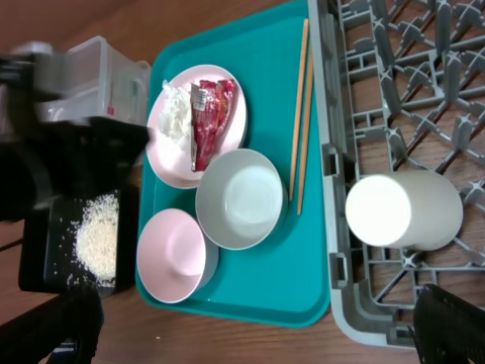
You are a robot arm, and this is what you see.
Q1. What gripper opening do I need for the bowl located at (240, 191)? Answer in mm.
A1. My estimate is 115 mm.

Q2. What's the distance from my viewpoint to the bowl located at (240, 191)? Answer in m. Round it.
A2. 0.44 m from the camera.

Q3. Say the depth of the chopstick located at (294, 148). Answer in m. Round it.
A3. Roughly 0.41 m from the viewpoint.

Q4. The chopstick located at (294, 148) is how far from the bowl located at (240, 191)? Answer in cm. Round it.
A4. approx 9 cm

